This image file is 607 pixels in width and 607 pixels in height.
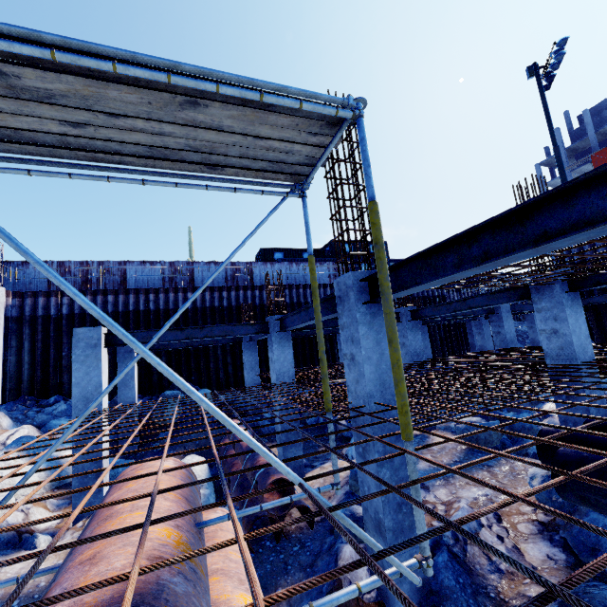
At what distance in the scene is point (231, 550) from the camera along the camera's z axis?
400cm

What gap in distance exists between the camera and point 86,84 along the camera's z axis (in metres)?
2.40

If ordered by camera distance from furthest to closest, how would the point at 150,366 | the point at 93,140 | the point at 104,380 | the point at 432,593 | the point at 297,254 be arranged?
the point at 297,254
the point at 150,366
the point at 104,380
the point at 432,593
the point at 93,140

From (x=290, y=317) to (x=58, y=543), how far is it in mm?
6676

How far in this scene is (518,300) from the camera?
296 inches

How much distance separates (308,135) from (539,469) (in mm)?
6838

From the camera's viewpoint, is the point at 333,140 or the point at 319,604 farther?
the point at 333,140

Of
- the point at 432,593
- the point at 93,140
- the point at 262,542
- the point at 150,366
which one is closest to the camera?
the point at 93,140

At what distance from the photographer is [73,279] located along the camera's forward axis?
59.1ft

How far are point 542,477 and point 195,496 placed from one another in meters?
5.77

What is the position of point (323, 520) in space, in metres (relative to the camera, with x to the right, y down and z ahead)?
(0.42, 4.47, 6.26)

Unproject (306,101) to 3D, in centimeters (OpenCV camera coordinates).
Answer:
(3, -176, 265)

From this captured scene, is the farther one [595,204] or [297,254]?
[297,254]

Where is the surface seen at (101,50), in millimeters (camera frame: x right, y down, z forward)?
(-1409, -1766, 2121)

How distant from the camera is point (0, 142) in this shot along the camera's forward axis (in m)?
2.89

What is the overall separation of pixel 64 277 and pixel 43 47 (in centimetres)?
1798

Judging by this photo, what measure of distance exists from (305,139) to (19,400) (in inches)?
708

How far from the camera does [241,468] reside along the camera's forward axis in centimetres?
841

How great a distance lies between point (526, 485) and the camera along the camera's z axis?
613 centimetres

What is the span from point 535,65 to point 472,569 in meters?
26.0

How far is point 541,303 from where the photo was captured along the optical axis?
6.78 meters

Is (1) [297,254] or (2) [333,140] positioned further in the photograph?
(1) [297,254]

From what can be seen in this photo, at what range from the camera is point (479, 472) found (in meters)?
7.01
